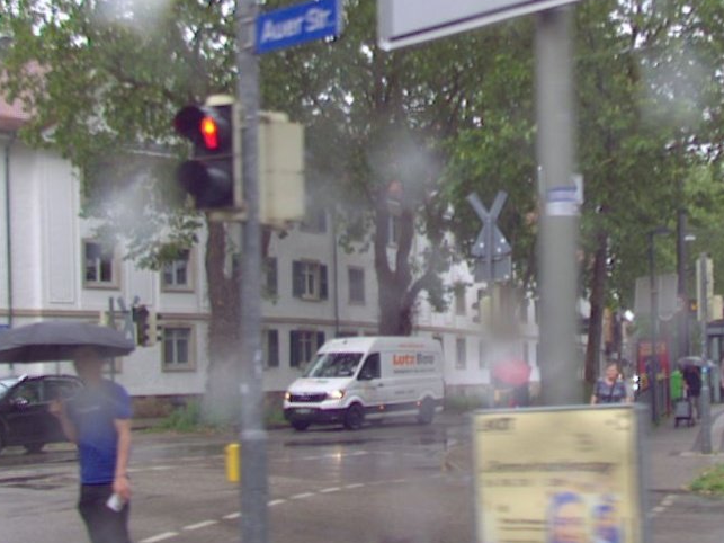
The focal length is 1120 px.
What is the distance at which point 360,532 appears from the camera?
9.79 meters

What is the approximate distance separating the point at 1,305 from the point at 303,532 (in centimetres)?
3205

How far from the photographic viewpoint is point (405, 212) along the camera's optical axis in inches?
180

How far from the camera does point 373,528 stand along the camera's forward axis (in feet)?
32.2

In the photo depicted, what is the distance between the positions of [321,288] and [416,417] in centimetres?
1857

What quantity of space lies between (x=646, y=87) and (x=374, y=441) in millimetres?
27074

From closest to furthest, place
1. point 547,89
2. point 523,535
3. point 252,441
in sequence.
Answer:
1. point 547,89
2. point 252,441
3. point 523,535

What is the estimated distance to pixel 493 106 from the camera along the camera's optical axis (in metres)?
4.38

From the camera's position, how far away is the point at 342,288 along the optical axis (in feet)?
170

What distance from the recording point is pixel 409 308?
3931 cm

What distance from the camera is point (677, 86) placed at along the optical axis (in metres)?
3.90

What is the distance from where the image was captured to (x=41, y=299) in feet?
132

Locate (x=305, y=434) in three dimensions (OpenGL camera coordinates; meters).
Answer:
(-1.49, -4.31, -30.44)

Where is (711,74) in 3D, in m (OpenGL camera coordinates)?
(1.19, 0.65, -3.83)

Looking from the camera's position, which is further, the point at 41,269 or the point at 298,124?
the point at 41,269

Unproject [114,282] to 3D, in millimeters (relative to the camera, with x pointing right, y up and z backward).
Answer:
(-9065, -439, -42088)

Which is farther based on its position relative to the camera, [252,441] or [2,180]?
[2,180]

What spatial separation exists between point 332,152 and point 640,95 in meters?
32.7

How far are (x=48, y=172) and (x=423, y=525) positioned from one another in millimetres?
33253

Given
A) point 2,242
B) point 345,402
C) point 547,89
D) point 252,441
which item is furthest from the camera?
point 2,242

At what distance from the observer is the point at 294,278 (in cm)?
4868

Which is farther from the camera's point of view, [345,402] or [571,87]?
[345,402]

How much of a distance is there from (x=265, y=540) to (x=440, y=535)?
4.95 ft
